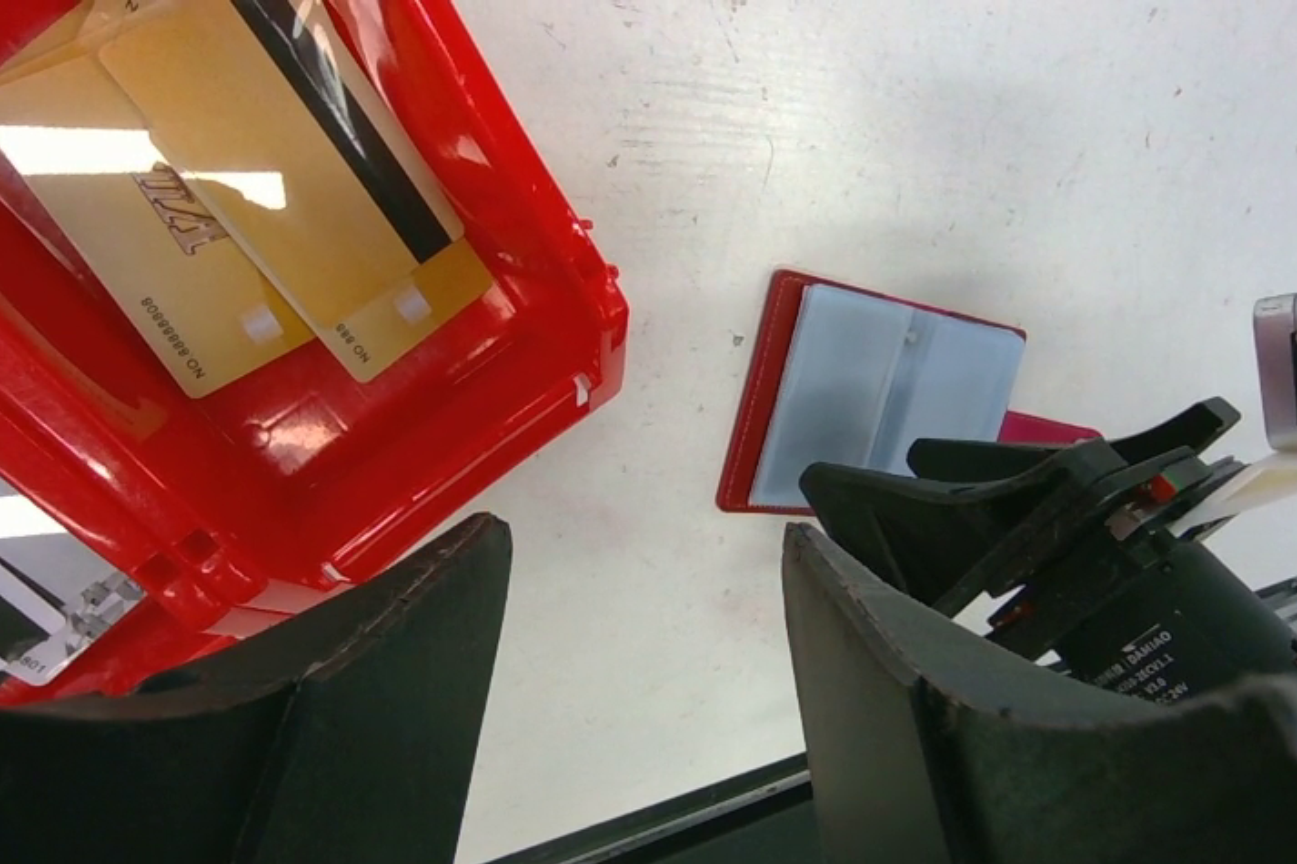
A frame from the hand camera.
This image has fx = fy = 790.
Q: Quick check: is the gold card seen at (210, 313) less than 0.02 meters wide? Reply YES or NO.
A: NO
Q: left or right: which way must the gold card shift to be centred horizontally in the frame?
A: right
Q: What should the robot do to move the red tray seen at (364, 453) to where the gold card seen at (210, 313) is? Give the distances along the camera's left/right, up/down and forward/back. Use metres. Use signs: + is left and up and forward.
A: (+0.029, +0.039, -0.037)
